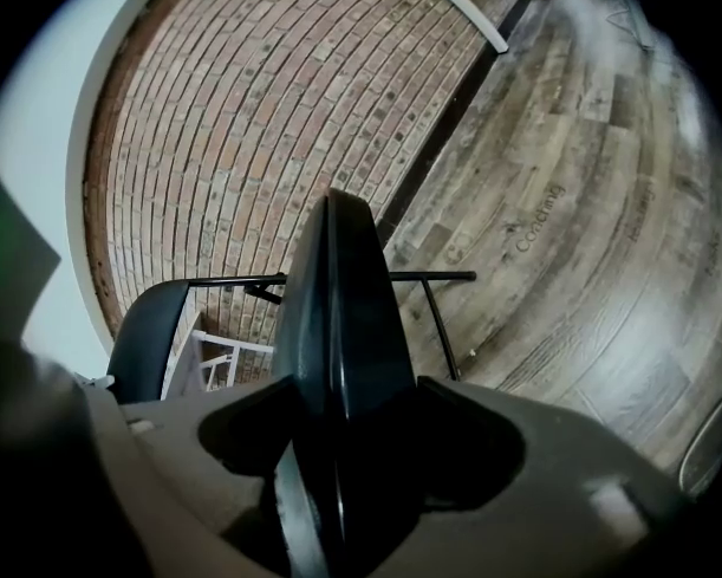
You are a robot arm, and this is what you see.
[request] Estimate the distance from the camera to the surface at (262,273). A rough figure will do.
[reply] 73 cm
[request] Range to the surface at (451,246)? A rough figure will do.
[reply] 52 cm
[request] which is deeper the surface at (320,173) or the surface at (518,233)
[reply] the surface at (320,173)
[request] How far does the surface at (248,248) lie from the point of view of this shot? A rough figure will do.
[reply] 65 cm
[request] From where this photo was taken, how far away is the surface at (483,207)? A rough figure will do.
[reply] 45 cm
